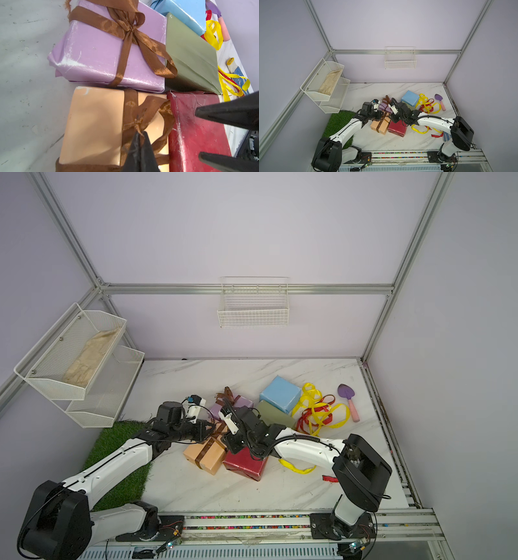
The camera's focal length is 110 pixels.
In 3D, how far are the fingertips from the peach-orange box at (93,123)? about 58 millimetres
